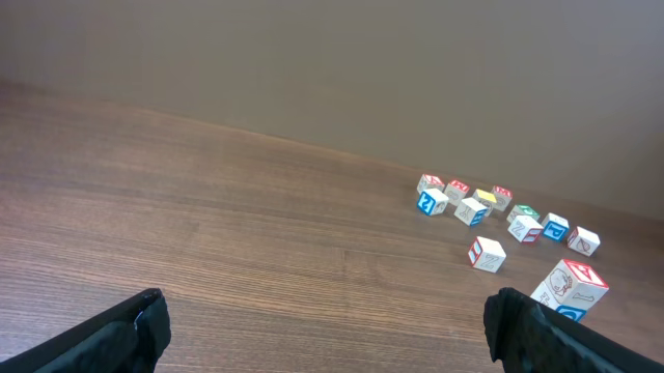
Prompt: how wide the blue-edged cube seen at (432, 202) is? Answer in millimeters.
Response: That'd be about 40 mm.

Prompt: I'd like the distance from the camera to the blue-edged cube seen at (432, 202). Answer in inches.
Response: About 19.8 in.

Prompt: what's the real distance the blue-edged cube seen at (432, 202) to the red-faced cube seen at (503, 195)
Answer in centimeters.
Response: Close to 16.2 cm.

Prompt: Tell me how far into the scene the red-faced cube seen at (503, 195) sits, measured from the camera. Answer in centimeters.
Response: 57.5 cm, roughly.

